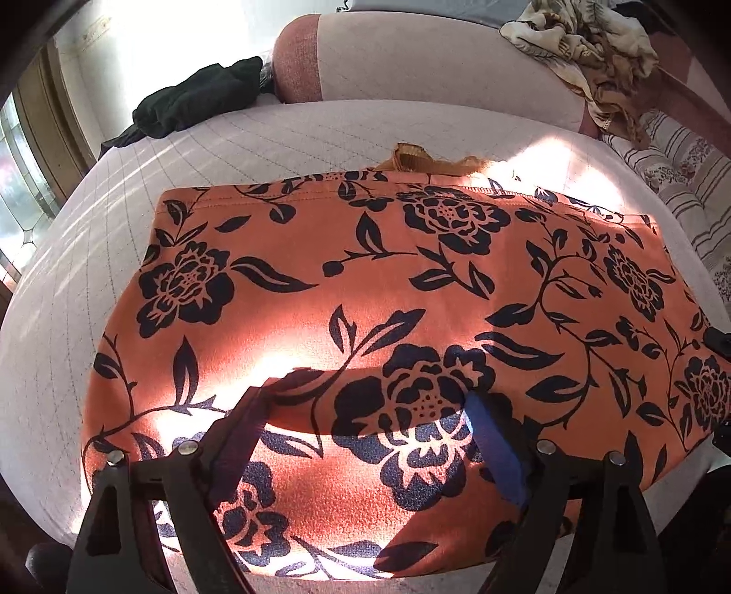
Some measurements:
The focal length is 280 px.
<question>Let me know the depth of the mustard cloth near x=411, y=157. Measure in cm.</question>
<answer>around 21.1 cm</answer>
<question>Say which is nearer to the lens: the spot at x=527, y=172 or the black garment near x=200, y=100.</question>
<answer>the spot at x=527, y=172</answer>
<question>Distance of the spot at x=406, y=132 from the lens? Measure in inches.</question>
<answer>around 11.9 in</answer>
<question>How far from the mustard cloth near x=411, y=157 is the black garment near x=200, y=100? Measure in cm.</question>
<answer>around 42.8 cm</answer>
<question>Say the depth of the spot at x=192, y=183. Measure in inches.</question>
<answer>around 9.9 in</answer>
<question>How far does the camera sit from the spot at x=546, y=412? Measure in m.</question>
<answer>around 0.097 m</answer>
